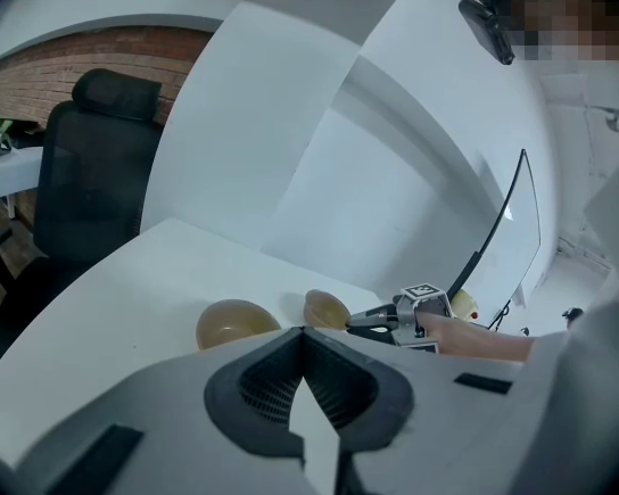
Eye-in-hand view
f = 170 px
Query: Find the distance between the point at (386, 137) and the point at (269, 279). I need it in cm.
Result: 71.6 centimeters.
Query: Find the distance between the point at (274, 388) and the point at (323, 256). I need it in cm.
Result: 72.6 centimeters.
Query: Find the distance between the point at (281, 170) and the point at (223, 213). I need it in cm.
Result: 21.2 centimeters.
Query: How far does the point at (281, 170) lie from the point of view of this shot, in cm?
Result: 44.8 centimeters.
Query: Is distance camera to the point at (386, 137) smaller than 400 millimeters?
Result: No.
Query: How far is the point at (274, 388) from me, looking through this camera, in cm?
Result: 7.6 centimeters.
